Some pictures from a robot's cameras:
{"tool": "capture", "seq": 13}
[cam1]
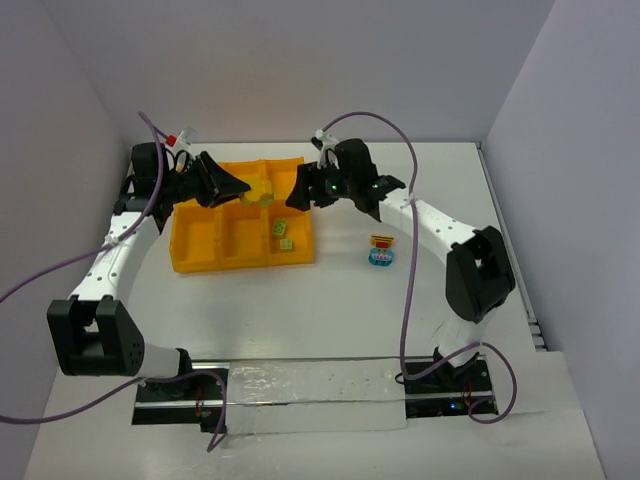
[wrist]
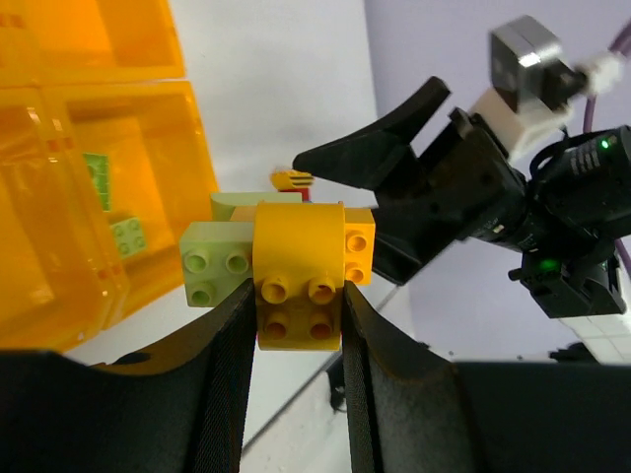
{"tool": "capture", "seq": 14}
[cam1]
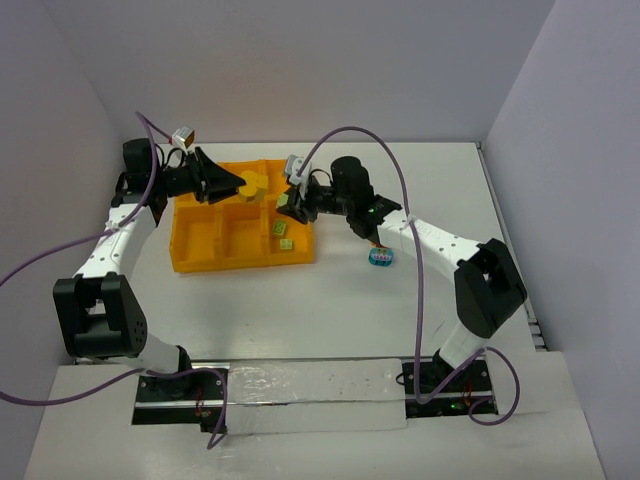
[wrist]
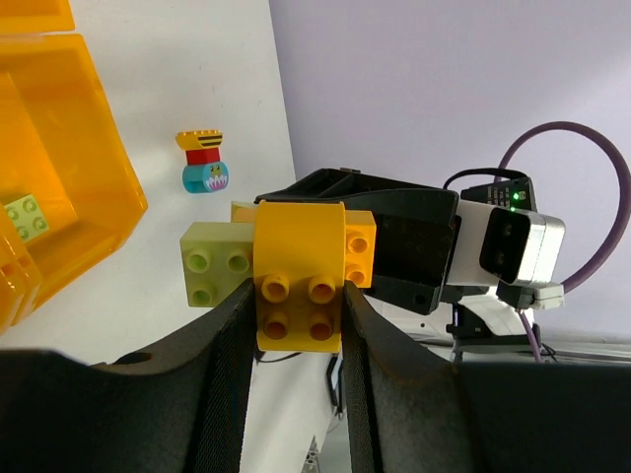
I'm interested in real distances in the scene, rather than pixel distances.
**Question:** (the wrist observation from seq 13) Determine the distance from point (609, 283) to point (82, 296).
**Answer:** Around 40.8 centimetres.

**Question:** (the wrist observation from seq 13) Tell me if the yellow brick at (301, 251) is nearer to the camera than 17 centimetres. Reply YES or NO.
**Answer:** YES

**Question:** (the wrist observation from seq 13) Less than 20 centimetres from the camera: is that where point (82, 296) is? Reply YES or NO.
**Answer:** NO

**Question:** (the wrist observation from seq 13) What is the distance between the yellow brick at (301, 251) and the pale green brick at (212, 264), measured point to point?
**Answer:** Around 3.6 centimetres, point to point.

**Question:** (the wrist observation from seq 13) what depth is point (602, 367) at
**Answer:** 3.4 centimetres.

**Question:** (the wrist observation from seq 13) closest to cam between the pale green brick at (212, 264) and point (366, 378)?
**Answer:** Point (366, 378) is nearer.

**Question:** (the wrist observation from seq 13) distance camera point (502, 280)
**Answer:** Point (502, 280) sits about 82.7 centimetres away.

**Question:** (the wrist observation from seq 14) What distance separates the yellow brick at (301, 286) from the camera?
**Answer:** Somewhere near 13.4 centimetres.

